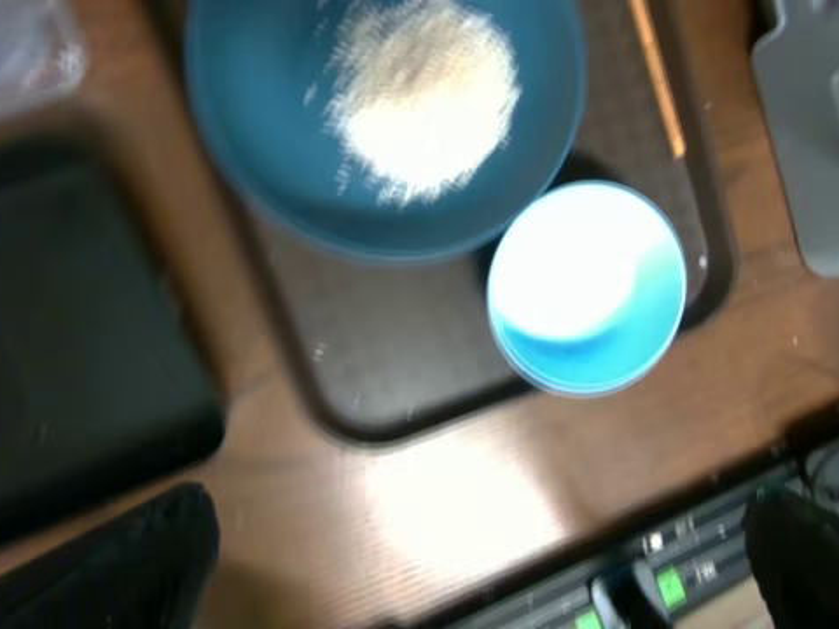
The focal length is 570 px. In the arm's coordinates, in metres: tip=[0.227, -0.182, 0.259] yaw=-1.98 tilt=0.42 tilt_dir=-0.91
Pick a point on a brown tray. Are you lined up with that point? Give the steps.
Brown tray: at (401, 364)
Spot straight below the gripper: (390, 333)
Gap right in the picture ≈ 0.007 m
Gap up in the picture ≈ -0.020 m
Picture right, in the arm's axes = (cos(yaw), sin(yaw)) = (cos(-1.98), sin(-1.98)) = (-0.398, -0.917)
Picture up, in the arm's axes = (-sin(yaw), cos(yaw)) = (0.917, -0.398)
Move = gap right × picture right + gap up × picture up = 0.007 × (-0.398, -0.917) + (-0.020) × (0.917, -0.398) = (-0.021, 0.002) m
Goal = tip + move = (0.227, -0.182) + (-0.021, 0.002) = (0.206, -0.180) m
Length of the move = √((-0.021)² + 0.002²) = 0.021 m
Lined up (within 0.02 m)? 0.021 ≥ 0.02, so no
